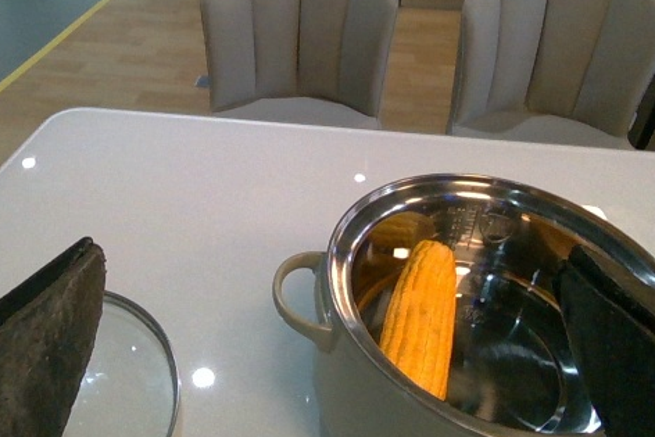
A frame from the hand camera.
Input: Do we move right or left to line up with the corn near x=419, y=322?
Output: It's right for the corn near x=419, y=322.
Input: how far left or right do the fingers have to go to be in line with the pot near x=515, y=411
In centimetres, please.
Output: Just about 17.2 centimetres right.
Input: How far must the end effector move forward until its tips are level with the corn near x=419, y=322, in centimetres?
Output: 19.4 centimetres from the fingertips.
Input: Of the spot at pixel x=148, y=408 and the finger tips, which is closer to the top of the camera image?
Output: The finger tips are nearer the top of the camera image than the spot at pixel x=148, y=408.
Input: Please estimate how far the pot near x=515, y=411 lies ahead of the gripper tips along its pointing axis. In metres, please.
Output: Close to 0.181 metres.
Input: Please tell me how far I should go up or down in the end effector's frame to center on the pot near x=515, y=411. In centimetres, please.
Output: Shift 31.5 centimetres down.
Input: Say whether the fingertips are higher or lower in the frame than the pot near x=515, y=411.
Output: In the frame, the fingertips appear higher than the pot near x=515, y=411.
